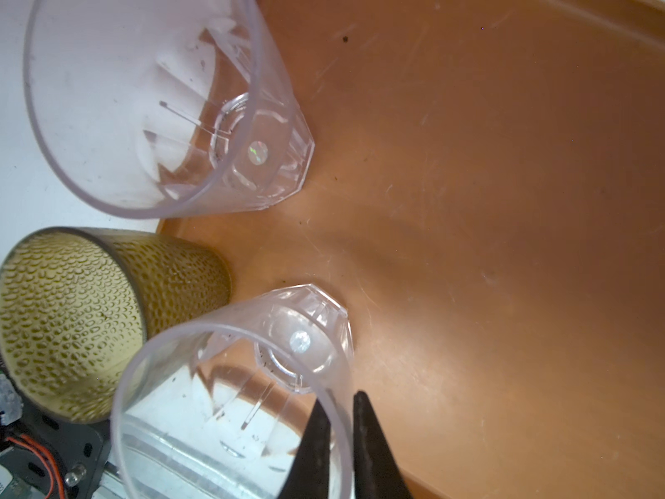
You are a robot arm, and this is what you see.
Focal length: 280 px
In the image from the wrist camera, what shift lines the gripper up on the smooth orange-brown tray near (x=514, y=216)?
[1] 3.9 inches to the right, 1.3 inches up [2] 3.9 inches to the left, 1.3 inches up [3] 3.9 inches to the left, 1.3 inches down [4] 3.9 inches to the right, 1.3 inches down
[1]
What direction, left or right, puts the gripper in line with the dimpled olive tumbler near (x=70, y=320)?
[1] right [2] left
[2]
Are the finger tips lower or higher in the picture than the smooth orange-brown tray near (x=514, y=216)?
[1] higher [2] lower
[2]
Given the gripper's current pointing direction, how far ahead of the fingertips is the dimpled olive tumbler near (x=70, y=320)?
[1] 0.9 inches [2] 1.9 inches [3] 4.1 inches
[2]
